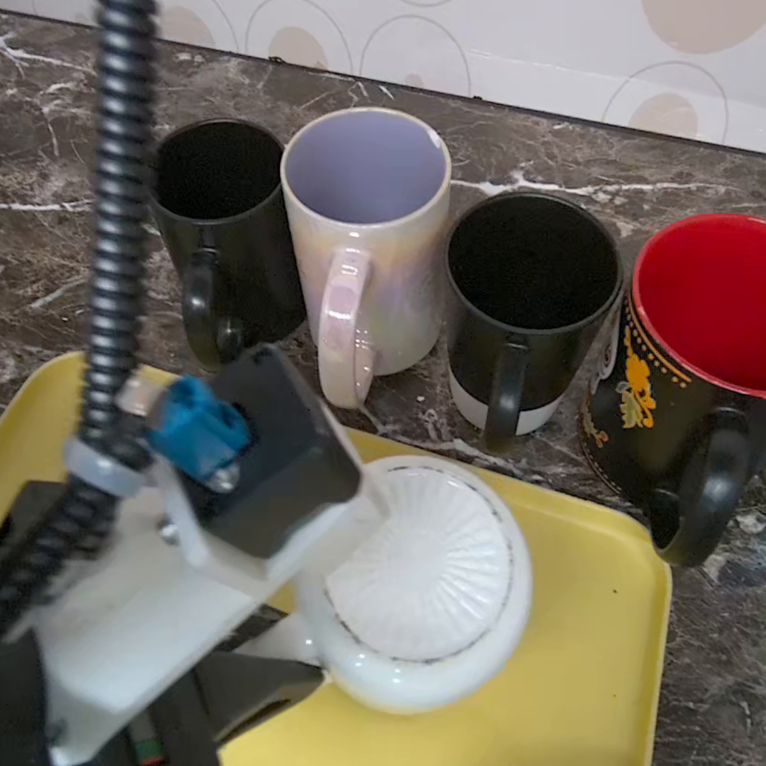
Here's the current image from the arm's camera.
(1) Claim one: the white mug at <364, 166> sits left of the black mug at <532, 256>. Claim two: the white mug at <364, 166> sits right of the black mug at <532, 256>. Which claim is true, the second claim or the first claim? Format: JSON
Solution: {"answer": "the first claim"}
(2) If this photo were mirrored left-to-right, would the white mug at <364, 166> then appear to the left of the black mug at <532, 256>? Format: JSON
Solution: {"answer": "no"}
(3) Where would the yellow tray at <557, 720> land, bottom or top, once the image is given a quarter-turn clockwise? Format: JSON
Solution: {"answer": "bottom"}
